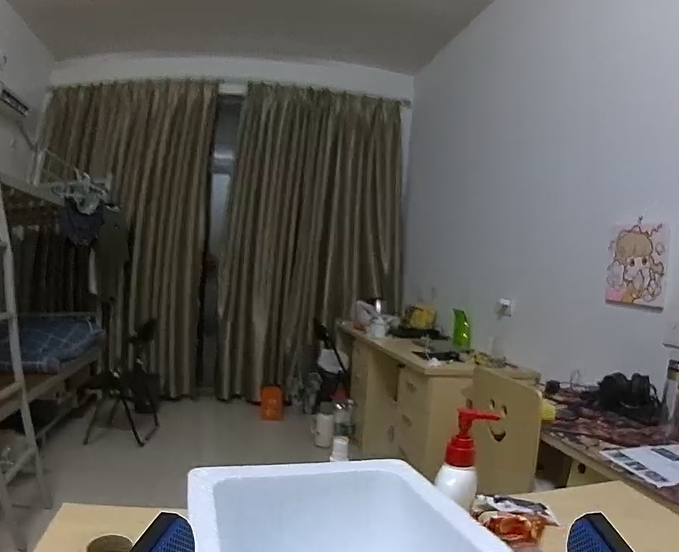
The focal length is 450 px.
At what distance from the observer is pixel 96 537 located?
408 millimetres

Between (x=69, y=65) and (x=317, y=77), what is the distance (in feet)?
7.895

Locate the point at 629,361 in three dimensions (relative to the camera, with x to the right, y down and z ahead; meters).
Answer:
(1.043, 0.259, 1.354)

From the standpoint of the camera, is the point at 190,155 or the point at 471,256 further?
the point at 190,155

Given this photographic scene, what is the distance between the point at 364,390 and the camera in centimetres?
267.7

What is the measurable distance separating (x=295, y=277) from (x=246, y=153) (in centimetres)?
115.9

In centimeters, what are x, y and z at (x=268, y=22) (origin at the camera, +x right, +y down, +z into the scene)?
(-61.1, -214.1, 326.0)

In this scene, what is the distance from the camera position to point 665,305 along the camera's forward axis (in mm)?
1224

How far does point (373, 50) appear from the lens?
3.653m

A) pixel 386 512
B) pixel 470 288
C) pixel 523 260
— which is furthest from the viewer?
pixel 470 288

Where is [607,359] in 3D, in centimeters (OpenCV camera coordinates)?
(101.4, 27.3, 146.3)

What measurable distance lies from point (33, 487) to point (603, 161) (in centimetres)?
304.5

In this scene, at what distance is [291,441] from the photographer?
276.6 cm

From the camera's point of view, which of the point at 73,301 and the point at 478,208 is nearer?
the point at 478,208

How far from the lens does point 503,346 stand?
2210 mm

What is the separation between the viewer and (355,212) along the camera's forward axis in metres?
3.879

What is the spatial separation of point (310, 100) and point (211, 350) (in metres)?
2.356

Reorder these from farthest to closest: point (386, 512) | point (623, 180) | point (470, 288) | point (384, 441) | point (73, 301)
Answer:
point (73, 301), point (470, 288), point (384, 441), point (623, 180), point (386, 512)

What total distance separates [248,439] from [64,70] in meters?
3.824

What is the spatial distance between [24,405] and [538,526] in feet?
6.555

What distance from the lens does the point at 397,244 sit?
154.49 inches

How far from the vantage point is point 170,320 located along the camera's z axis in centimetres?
353.8

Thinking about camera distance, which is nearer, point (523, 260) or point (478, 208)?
point (523, 260)
